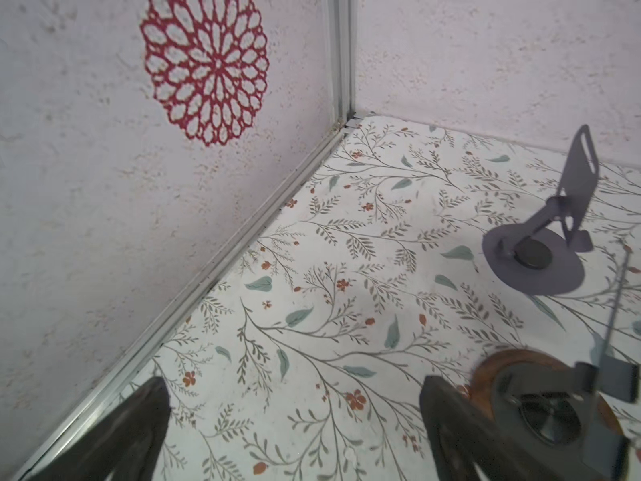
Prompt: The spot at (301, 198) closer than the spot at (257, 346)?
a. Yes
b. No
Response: b

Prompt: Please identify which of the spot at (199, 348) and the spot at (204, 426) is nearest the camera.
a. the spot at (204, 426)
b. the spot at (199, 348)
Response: a

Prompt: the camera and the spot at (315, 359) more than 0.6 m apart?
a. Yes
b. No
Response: b

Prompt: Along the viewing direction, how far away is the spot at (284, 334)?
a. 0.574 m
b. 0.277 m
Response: b

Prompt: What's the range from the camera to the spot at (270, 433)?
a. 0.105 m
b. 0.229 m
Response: b

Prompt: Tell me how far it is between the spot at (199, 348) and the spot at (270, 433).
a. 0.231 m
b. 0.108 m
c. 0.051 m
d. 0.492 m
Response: b

